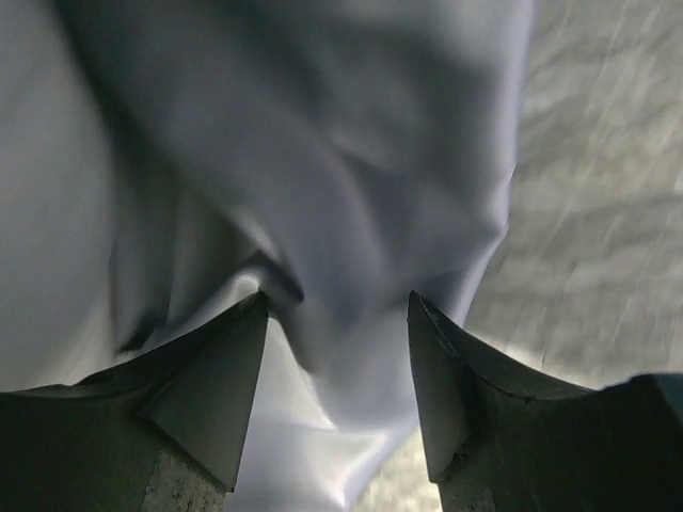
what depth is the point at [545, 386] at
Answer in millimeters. 72
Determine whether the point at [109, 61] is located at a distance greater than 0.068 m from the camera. yes
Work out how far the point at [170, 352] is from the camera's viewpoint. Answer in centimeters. 9.3
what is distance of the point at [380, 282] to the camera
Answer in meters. 0.147
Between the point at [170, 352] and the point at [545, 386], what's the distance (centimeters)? 7.7
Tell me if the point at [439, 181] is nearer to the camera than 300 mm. yes
